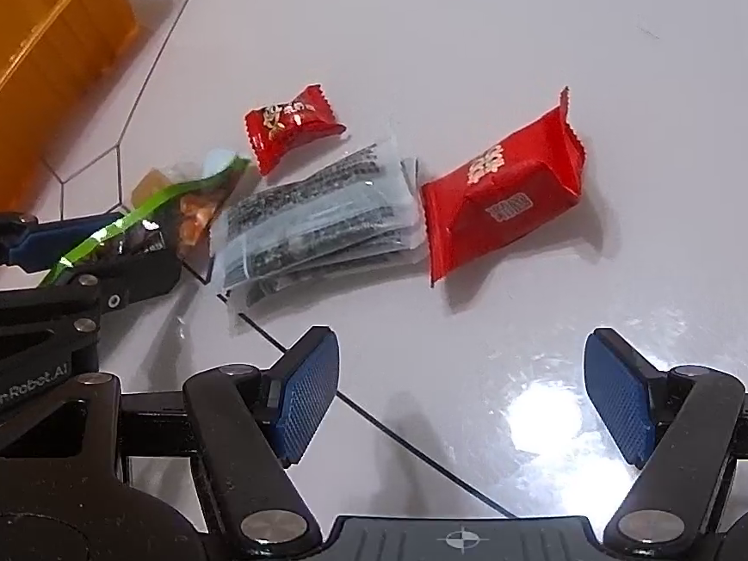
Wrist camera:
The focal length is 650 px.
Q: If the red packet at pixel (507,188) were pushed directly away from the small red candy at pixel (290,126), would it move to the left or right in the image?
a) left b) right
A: b
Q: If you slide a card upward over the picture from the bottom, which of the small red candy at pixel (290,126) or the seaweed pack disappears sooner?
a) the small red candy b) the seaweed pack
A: b
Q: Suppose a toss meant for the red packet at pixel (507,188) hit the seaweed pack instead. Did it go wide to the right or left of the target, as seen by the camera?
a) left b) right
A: a
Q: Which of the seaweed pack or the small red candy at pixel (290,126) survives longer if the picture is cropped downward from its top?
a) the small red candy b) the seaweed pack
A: b
